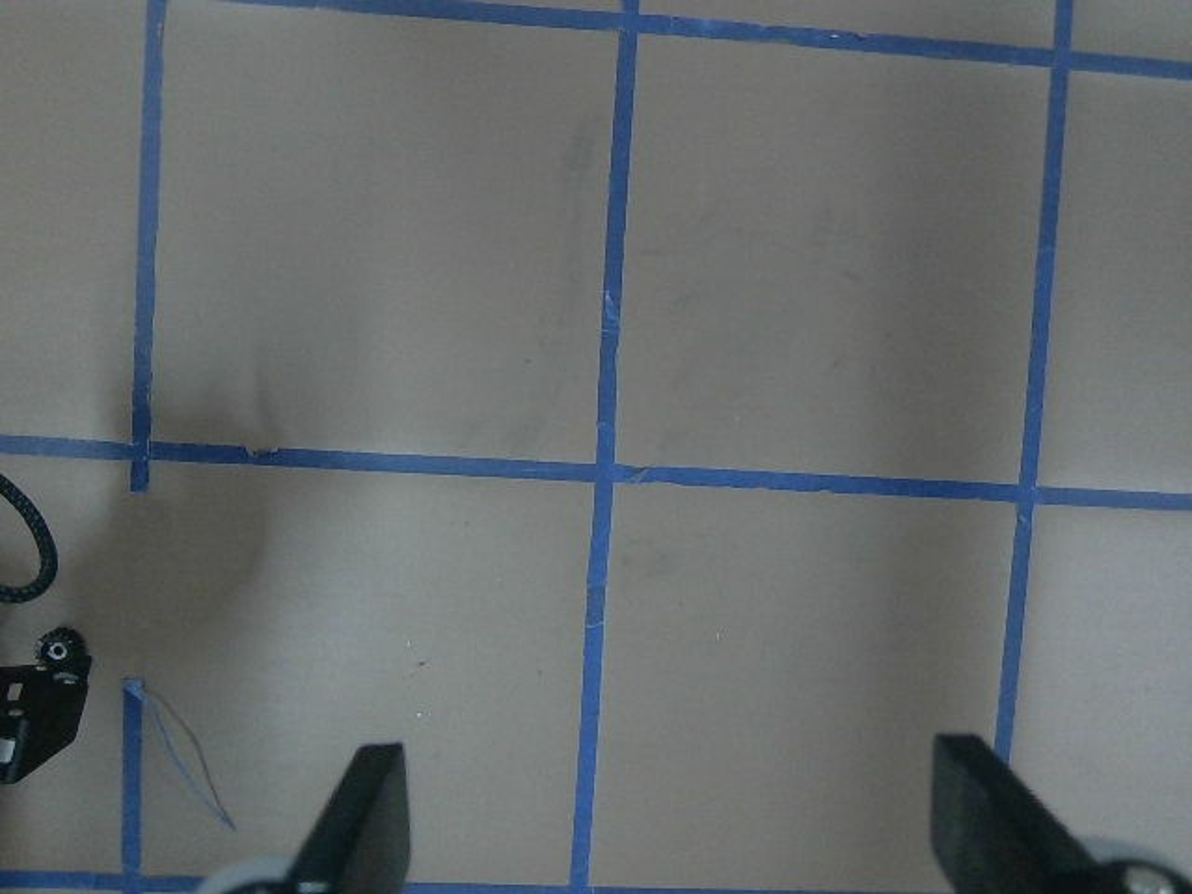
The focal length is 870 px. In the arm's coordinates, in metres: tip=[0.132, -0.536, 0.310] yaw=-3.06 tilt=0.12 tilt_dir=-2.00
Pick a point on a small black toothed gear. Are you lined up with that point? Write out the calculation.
Small black toothed gear: at (60, 647)
Going straight down, the gripper lands at: (591, 549)
Error right in the picture ≈ -0.281 m
Error up in the picture ≈ -0.042 m
Picture right, in the arm's axes = (cos(yaw), sin(yaw)) = (cos(-3.06), sin(-3.06)) = (-0.997, -0.082)
Picture up, in the arm's axes = (-sin(yaw), cos(yaw)) = (0.082, -0.997)
Move = error right * picture right + error up * picture up = -0.281 * (-0.997, -0.082) + (-0.042) * (0.082, -0.997) = (0.277, 0.065) m
Target = tip + move = (0.132, -0.536) + (0.277, 0.065) = (0.409, -0.471) m
Length of the move = sqrt(0.277^2 + 0.065^2) = 0.285 m
Lined up (within 0.02 m)? 0.285 >= 0.02, so no
